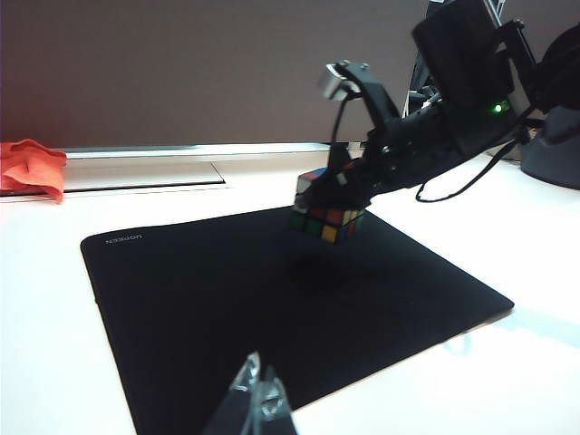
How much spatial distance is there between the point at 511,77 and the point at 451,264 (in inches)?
9.19

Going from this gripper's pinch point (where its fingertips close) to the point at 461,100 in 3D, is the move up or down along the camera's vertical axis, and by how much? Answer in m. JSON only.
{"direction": "up", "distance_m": 0.129}

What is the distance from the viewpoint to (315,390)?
0.967ft

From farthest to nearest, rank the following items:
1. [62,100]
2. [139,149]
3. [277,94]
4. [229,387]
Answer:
[277,94]
[139,149]
[62,100]
[229,387]

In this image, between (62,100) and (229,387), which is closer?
(229,387)

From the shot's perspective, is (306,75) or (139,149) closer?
(139,149)

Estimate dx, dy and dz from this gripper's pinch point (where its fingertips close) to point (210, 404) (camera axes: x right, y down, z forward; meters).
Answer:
(-0.049, 0.086, 0.180)

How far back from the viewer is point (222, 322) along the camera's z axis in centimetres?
34.6

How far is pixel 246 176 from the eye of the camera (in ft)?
2.182

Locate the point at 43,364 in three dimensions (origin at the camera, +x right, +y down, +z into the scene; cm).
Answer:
(-18.0, 10.4, 29.3)

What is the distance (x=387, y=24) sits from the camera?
75.6cm

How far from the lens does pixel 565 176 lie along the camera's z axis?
0.787m

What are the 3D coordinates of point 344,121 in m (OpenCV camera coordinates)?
(0.094, -0.193, 0.820)

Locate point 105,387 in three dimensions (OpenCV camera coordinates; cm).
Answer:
(-13.1, 11.5, 28.2)

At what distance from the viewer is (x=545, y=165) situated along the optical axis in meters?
0.809

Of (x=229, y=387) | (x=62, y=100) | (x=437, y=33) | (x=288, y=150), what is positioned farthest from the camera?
(x=288, y=150)

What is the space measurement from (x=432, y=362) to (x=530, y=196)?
0.511 m

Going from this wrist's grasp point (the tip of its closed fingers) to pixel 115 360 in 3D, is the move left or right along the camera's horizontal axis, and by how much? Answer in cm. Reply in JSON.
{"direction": "left", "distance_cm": 12.4}

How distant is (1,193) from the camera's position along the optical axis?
517mm

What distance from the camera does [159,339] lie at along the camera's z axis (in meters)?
0.321

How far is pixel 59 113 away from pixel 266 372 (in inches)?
20.79

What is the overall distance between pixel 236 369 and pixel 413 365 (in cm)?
14.1

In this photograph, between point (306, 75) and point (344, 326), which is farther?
point (306, 75)

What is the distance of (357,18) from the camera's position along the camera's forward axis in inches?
28.64

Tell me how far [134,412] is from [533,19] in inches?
40.57

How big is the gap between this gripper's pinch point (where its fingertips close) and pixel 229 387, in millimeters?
212

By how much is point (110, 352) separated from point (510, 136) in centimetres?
34.5
